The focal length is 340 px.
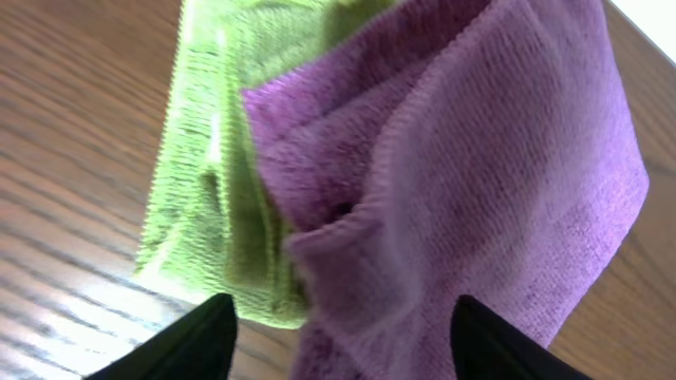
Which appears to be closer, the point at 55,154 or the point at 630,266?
the point at 55,154

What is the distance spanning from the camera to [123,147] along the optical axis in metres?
0.156

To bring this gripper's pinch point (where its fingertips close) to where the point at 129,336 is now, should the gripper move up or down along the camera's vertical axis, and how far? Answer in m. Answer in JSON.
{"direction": "down", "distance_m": 0.034}

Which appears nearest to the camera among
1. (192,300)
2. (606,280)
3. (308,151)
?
(308,151)

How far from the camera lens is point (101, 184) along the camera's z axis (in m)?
0.154

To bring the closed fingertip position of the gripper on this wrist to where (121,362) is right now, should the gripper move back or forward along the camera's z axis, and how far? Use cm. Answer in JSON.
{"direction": "back", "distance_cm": 3.7}

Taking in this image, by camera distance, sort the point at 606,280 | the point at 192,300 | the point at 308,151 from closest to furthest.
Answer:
the point at 308,151, the point at 192,300, the point at 606,280

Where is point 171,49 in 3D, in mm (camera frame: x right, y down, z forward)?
(-80, -67, 160)

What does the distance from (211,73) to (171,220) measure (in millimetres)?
70

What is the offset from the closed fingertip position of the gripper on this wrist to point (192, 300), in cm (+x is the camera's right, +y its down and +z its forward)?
(-6.0, 1.2, 4.6)

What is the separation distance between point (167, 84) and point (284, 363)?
0.149 metres

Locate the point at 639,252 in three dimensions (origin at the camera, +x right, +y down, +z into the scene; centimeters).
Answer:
(21.4, 4.4, 24.3)

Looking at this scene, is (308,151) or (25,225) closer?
(308,151)

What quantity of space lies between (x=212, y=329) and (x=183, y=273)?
64 mm

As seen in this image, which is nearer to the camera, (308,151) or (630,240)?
(308,151)

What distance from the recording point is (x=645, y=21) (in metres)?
0.245

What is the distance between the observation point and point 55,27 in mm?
149

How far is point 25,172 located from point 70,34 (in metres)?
0.064

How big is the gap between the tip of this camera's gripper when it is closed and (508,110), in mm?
78

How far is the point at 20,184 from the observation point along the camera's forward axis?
14.6cm

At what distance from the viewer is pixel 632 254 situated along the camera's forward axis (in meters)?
0.240

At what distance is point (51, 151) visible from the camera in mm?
149

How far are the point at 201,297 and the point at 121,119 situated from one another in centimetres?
8.9

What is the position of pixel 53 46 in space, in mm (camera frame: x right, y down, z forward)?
(-126, -63, 148)

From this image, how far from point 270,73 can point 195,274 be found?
3.30 inches

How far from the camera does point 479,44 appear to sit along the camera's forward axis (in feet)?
0.317

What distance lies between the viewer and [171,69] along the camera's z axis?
0.161 metres
